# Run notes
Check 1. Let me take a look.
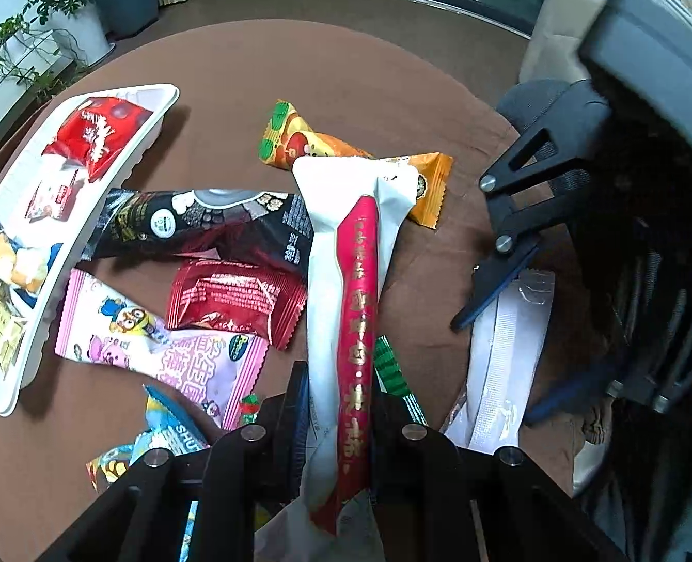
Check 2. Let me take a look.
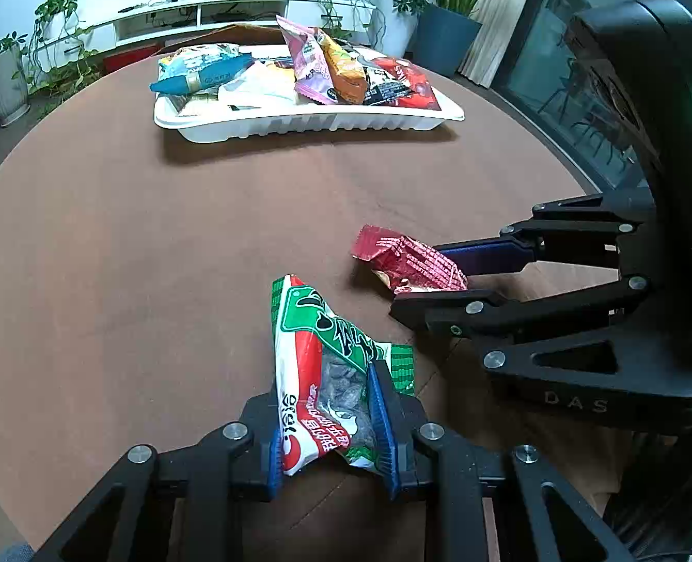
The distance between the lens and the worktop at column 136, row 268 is 14 cm.
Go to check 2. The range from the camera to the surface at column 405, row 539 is 10 cm.
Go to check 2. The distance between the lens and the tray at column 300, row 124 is 22 cm.
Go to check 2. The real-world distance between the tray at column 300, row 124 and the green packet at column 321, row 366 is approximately 19 cm.
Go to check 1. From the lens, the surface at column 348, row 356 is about 9 cm away.
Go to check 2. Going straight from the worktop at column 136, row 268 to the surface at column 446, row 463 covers 16 cm.
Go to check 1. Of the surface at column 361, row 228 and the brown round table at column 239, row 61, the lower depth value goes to the surface at column 361, row 228.
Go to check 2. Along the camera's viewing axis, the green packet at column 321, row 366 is 10 cm out.
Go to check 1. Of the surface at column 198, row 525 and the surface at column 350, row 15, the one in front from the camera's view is the surface at column 198, row 525.
